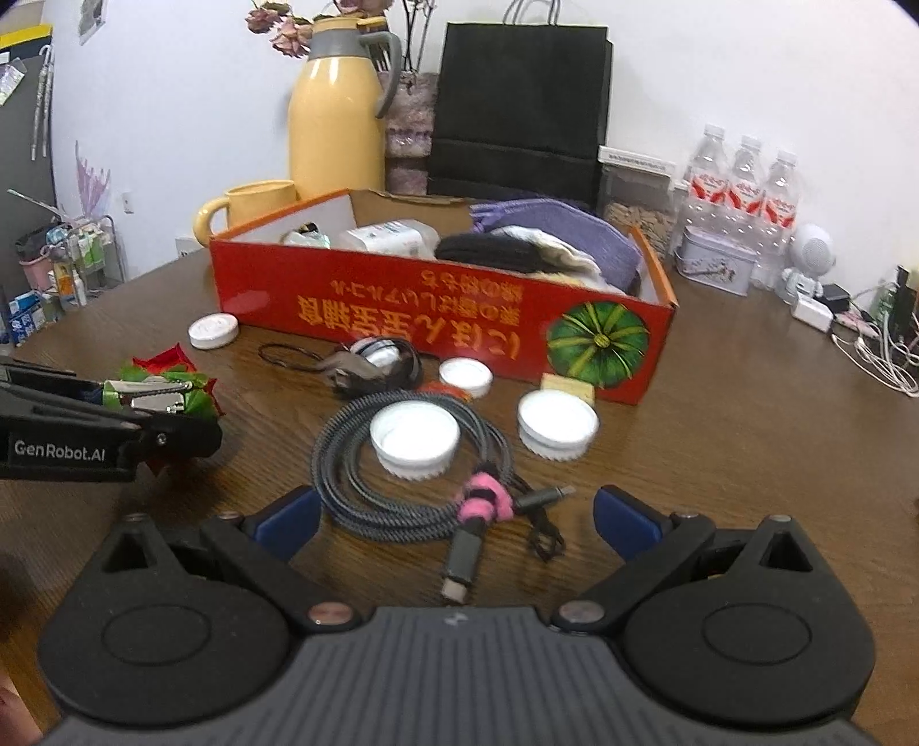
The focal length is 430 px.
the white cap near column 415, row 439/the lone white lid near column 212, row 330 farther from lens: lone white lid
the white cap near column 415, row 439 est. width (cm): 4.1
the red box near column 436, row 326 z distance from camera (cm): 26.2
